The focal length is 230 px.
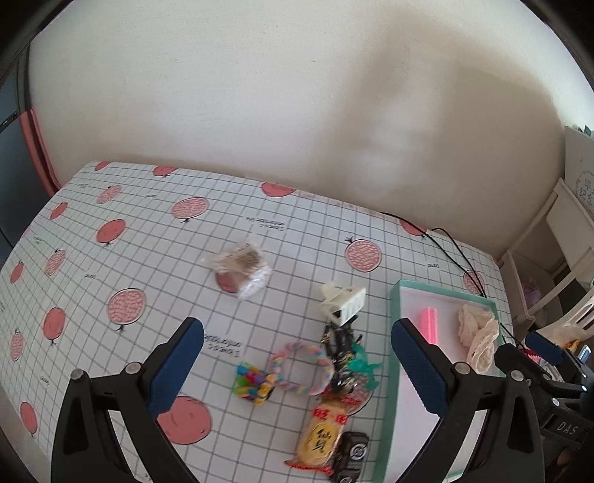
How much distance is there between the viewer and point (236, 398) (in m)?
0.22

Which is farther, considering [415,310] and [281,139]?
[281,139]

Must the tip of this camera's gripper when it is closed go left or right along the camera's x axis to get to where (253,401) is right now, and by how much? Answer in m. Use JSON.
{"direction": "left", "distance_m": 0.042}

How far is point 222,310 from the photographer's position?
0.29 m

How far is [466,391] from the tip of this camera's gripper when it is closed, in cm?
10.0

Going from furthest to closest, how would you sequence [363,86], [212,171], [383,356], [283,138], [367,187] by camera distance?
[212,171] → [367,187] → [283,138] → [363,86] → [383,356]

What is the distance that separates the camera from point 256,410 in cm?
21.3

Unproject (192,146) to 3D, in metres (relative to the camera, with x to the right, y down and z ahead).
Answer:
(-0.260, -0.280, 0.498)

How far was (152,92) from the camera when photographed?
39.1 cm

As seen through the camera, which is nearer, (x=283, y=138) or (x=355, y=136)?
(x=355, y=136)

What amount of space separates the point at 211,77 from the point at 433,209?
586 mm

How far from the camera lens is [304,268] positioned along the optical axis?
1.113ft

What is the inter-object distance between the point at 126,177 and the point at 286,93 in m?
0.44

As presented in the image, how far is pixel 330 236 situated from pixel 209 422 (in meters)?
0.33

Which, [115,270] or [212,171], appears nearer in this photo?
[115,270]

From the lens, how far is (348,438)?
7.13 inches

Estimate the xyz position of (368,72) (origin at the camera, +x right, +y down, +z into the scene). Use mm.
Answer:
(134, -328, 295)

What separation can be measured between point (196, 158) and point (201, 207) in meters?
0.22

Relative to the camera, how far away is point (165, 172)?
460 millimetres

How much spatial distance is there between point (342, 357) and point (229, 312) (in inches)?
6.02

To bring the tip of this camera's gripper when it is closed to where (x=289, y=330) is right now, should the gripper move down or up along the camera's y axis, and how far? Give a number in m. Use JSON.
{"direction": "down", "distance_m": 0.060}

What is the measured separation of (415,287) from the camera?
312mm

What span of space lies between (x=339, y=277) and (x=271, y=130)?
33.5 cm

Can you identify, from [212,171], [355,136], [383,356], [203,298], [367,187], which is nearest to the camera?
[383,356]

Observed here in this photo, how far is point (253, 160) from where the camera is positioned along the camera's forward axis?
0.50m

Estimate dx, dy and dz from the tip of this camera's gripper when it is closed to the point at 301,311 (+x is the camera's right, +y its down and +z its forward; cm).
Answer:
(1.1, 3.9, 16.7)

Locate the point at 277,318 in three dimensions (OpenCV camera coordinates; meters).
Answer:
(-0.021, 0.082, 0.288)
